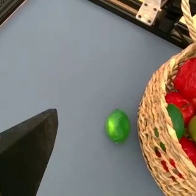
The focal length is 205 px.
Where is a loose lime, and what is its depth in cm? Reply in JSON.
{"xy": [118, 125], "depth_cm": 40.5}
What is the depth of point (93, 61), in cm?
50.5
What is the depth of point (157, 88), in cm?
31.0
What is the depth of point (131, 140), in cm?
44.2
